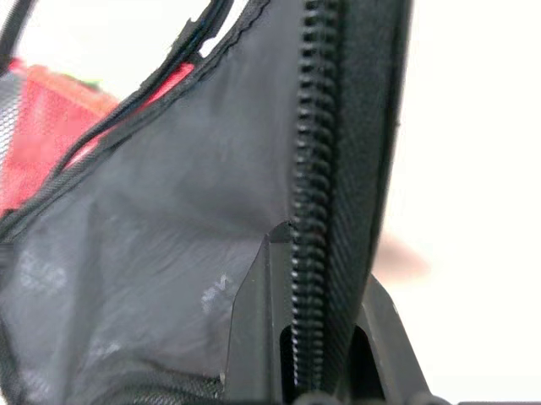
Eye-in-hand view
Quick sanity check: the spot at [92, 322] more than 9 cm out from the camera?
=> yes
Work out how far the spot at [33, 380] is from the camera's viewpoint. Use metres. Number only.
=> 0.156
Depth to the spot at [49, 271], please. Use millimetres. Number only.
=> 158
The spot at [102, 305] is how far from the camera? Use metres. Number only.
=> 0.146
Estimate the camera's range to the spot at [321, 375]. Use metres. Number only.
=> 0.063
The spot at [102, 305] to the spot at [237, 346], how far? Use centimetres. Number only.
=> 11.0
